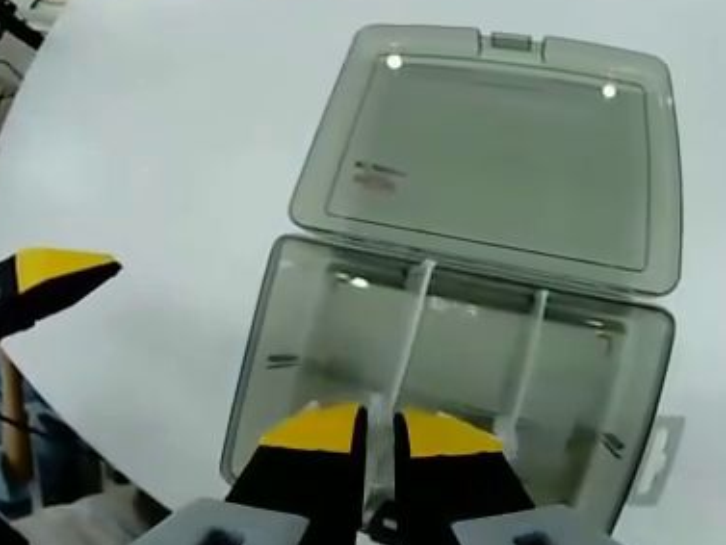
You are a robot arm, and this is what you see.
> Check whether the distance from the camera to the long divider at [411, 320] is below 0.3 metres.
yep
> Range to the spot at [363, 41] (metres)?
around 0.19 metres
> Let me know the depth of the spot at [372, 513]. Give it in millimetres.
around 157 millimetres
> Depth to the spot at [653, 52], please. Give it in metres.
around 0.16 metres
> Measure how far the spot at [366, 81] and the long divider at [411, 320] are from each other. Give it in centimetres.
around 12 centimetres
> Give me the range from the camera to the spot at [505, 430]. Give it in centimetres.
around 17 centimetres
